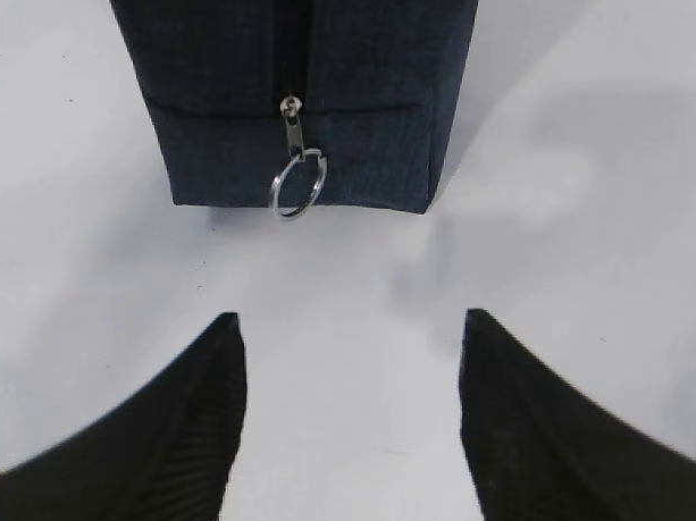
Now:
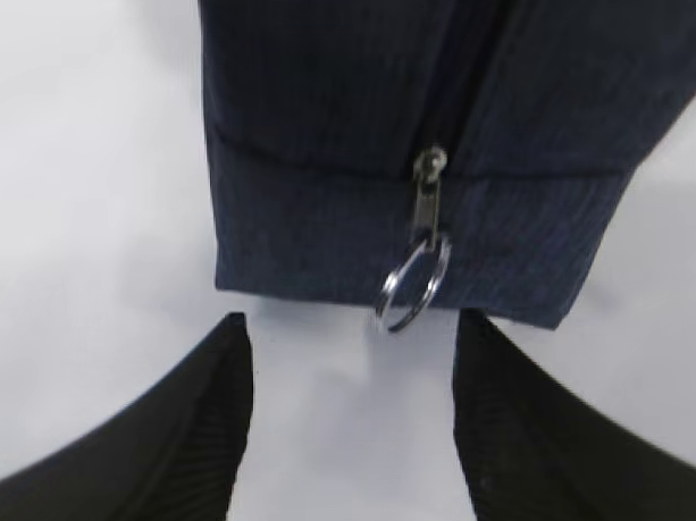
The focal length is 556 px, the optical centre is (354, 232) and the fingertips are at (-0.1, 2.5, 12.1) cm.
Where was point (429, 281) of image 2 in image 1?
[314, 184]
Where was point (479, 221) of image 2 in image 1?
[336, 141]
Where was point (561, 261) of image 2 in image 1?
[404, 164]
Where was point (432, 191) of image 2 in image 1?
[294, 122]
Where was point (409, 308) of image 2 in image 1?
[298, 200]
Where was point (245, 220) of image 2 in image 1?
[183, 155]
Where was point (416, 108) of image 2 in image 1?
[272, 73]
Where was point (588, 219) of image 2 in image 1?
[409, 135]
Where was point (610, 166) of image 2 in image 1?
[408, 101]
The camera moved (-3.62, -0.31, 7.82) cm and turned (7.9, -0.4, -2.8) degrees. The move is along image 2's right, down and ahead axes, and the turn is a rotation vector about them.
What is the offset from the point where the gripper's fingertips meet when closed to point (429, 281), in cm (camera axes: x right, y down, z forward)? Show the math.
Match in image 1: (314, 184)
Lens distortion: small
Without the rotation = (314, 184) rotated by (-7.9, 0.4, 2.8) degrees = (319, 259)
Disparity in x = 319 − 429 = -110 px
Pixels from centre = 319 − 354 = -35 px
Depth = (focal length × move right − pixels from centre × move ahead) / disparity = (556 × (-3.62) − (-35) × 7.82) / (-110) = (-2012.72 − (-273.7)) / (-110) = -1739.02 / (-110) = 15.8 cm
Right of the camera = (x − centre x) × depth / focal length = (429 − 354) × 15.8 / 556 = 2.1 cm
Down from the camera = (y − centre y) × depth / focal length = (281 − 232) × 15.8 / 556 = 1.4 cm
Offset = (right, down, depth) − fingertips = (2.1, 1.4, 15.8) − (-0.1, 2.5, 12.1) = (2.2, -1.1, 3.7) cm
If I closed now, would that point be between the fingertips? no
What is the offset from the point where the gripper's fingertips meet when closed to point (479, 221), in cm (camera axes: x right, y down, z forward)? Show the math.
Match in image 1: (336, 141)
Lens distortion: small
Without the rotation = (336, 141) rotated by (-7.9, 0.4, 2.8) degrees = (343, 218)
Disparity in x = 343 − 479 = -136 px
Pixels from centre = 343 − 354 = -11 px
Depth = (focal length × move right − pixels from centre × move ahead) / disparity = (556 × (-3.62) − (-11) × 7.82) / (-136) = (-2012.72 − (-86.02)) / (-136) = -1926.7 / (-136) = 14.2 cm
Right of the camera = (x − centre x) × depth / focal length = (479 − 354) × 14.2 / 556 = 3.2 cm
Down from the camera = (y − centre y) × depth / focal length = (221 − 232) × 14.2 / 556 = -0.3 cm
Offset = (right, down, depth) − fingertips = (3.2, -0.3, 14.2) − (-0.1, 2.5, 12.1) = (3.3, -2.8, 2.1) cm
If I closed now, would that point be between the fingertips? no
